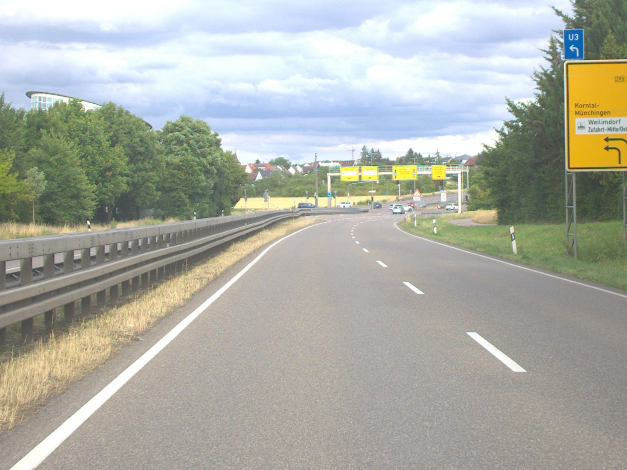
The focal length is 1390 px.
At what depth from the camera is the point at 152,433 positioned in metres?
9.35

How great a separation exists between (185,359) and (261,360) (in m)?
0.76

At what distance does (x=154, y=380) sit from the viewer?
40.2 feet

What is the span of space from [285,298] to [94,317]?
18.0 ft

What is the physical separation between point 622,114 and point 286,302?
70.8ft

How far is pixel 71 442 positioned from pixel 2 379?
8.95 feet

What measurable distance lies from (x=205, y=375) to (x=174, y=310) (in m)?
6.70

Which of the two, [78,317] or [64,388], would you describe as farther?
[78,317]

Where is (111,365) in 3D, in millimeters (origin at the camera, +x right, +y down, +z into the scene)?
(-1917, 1232, 13182)

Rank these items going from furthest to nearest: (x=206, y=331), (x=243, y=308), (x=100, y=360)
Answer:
1. (x=243, y=308)
2. (x=206, y=331)
3. (x=100, y=360)

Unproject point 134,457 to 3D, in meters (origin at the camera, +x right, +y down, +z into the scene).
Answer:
(-1.09, 1.35, 8.47)

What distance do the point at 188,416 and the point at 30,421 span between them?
116 cm

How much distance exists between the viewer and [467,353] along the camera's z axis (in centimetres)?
1451

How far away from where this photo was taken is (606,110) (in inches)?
1614

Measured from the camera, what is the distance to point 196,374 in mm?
12628

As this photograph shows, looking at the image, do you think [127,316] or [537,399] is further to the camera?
[127,316]

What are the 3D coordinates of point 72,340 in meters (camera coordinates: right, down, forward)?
(-2.64, 1.15, 15.24)

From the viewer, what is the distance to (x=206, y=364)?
13.4 m

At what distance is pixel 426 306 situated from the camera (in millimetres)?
21311

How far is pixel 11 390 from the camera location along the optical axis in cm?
1093

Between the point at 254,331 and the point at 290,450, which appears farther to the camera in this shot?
the point at 254,331

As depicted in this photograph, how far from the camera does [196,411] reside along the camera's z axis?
10426 millimetres

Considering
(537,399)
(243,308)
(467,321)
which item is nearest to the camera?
(537,399)
